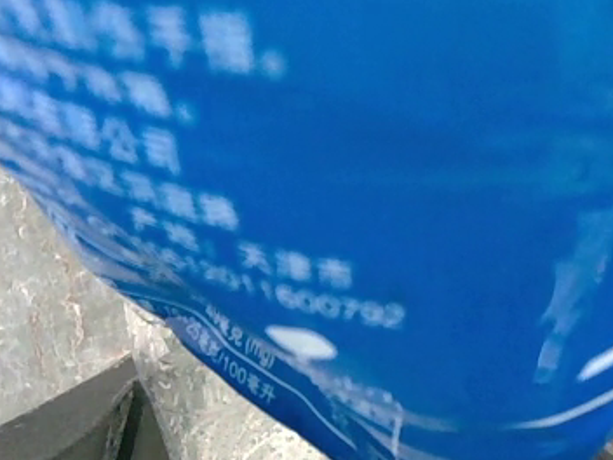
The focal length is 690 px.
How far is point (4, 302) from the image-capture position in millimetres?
533

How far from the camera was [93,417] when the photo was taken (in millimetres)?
86

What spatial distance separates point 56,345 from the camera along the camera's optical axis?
1.677 ft

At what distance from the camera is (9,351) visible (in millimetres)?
507

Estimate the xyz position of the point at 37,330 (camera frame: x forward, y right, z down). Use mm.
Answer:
(518, -199, 75)

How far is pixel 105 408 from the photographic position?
0.09 m

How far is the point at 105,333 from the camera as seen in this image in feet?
1.70

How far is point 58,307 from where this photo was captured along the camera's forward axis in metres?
0.53

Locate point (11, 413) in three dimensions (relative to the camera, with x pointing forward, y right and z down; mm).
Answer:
(477, -202, 126)

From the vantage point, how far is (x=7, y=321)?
52.2 centimetres

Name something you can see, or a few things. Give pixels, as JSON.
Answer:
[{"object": "label", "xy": [357, 115]}]
